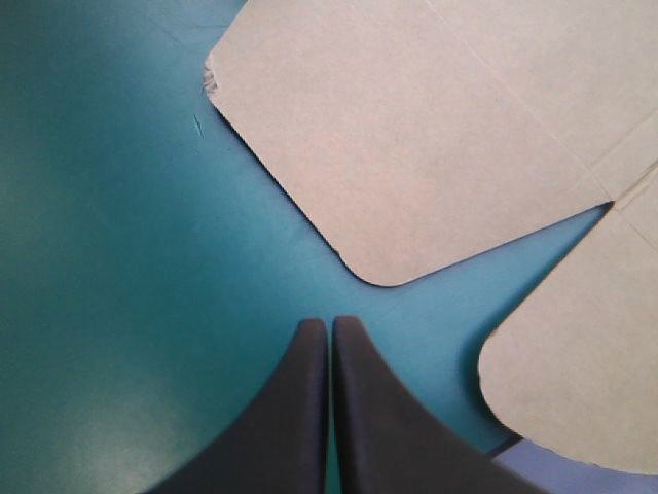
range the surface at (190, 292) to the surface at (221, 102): 8.2 cm
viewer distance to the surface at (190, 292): 20.3 cm
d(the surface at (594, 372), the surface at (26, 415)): 21.3 cm
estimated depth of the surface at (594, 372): 19.0 cm
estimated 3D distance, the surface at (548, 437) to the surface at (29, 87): 25.3 cm
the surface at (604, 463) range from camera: 18.3 cm
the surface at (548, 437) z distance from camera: 18.5 cm
